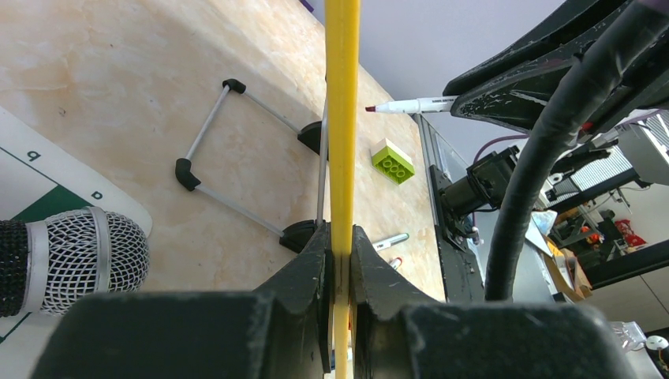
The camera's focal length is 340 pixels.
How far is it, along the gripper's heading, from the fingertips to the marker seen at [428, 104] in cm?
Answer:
Looks like 10.8 cm.
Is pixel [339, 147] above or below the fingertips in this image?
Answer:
In the image, pixel [339, 147] is above the fingertips.
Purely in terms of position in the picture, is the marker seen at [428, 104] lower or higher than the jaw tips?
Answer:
The marker seen at [428, 104] is higher in the picture.
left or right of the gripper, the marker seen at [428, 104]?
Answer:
Hmm, right.
